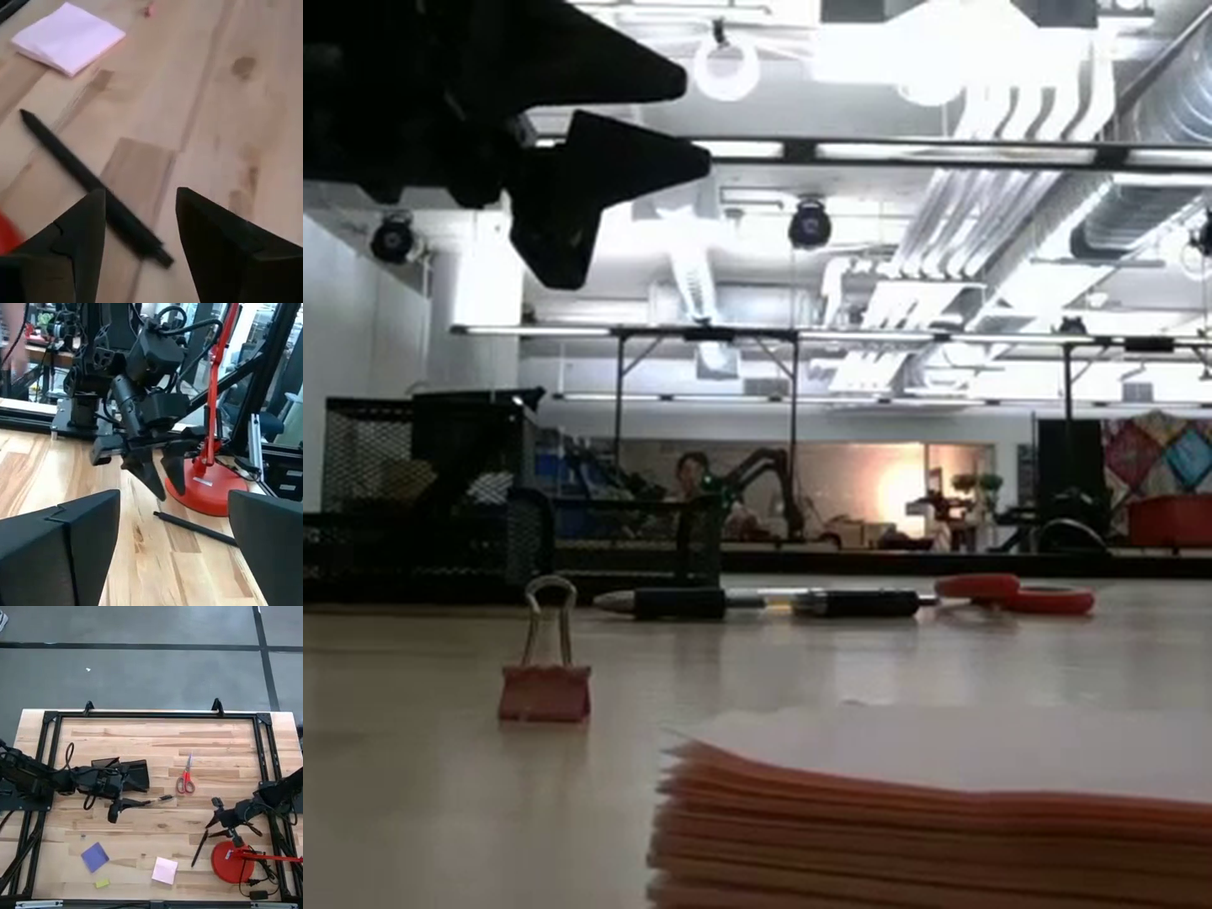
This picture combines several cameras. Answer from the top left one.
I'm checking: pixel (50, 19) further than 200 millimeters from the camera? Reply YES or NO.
YES.

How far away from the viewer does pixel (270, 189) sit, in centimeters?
It's roughly 15.9 centimeters from the lens.

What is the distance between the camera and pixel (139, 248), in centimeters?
I'd estimate 13.5 centimeters.

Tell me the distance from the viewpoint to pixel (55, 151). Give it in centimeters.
16.8 centimeters, roughly.

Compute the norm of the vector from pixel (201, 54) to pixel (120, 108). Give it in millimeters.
That's roughly 91 millimeters.

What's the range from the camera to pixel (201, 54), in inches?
Close to 9.3 inches.

